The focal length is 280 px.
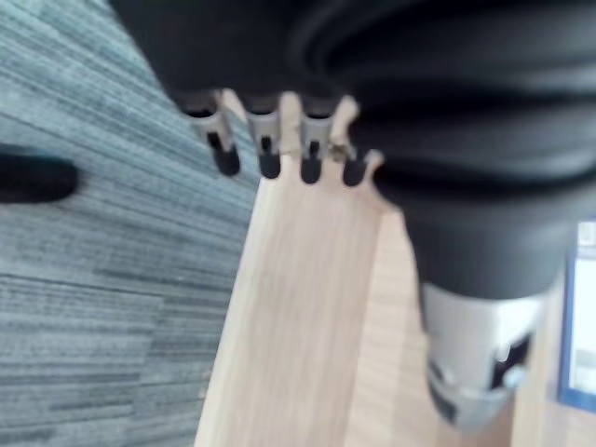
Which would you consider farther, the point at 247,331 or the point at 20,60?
the point at 247,331

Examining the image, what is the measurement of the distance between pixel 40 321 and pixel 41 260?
77mm

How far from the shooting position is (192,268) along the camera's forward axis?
482 mm

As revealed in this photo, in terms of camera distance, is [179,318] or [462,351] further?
[179,318]

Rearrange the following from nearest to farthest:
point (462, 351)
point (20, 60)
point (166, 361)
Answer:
point (462, 351) < point (20, 60) < point (166, 361)

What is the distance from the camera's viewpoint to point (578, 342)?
0.291 meters

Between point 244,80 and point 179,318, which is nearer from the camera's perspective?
point 244,80

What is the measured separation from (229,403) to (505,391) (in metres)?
0.504

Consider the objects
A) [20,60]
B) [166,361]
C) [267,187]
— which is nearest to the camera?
[20,60]

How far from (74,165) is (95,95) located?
0.331 feet

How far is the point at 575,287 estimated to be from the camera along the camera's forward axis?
0.304 m

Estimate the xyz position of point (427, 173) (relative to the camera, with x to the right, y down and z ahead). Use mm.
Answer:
(21, -10, 48)

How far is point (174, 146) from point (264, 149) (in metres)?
0.373

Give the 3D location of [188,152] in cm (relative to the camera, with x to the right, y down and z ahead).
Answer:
(-19.4, -13.1, 47.2)

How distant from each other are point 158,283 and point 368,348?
0.490 meters

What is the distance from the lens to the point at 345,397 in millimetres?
669

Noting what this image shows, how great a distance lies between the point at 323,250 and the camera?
23.71 inches

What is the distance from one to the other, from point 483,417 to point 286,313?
19.37 inches

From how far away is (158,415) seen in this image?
0.451 m

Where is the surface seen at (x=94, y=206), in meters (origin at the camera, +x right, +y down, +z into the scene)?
(-0.288, -0.033, 0.388)

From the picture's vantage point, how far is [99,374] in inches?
15.57

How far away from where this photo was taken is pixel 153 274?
0.439 m

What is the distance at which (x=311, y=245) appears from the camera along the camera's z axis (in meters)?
0.579
